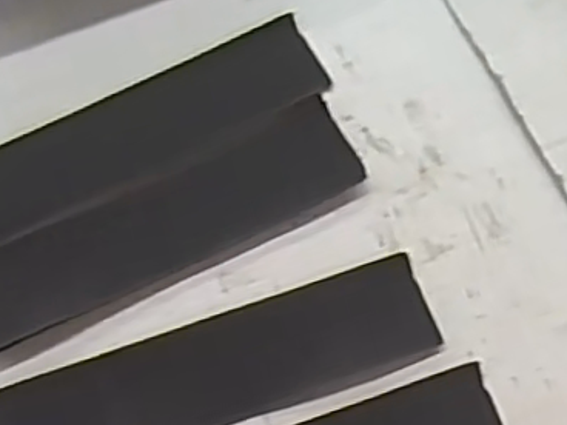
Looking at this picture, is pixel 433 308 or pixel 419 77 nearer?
pixel 433 308

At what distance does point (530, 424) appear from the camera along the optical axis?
11.22 inches

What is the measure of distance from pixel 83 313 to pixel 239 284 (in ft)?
0.164

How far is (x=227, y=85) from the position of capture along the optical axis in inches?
12.59

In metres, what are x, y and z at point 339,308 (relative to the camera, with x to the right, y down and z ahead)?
(0.018, 0.031, 0.294)

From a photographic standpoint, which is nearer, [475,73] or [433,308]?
[433,308]

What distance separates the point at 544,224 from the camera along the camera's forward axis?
0.313 m

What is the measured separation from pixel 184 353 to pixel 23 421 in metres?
0.053

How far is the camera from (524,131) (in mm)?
325

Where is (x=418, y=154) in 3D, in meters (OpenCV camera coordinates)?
(0.045, -0.019, 0.318)

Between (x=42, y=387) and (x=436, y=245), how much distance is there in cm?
13.5

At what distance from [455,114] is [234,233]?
0.292 ft

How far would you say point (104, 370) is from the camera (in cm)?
27.3

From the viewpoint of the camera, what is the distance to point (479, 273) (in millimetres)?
303

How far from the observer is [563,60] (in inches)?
13.29

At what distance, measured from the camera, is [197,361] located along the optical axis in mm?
280

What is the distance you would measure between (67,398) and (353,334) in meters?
0.093

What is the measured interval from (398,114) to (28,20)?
135 millimetres

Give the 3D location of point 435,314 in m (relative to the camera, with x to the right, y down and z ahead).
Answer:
(0.048, 0.033, 0.294)

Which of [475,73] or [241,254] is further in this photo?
[475,73]

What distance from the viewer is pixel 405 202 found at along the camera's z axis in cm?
31.0
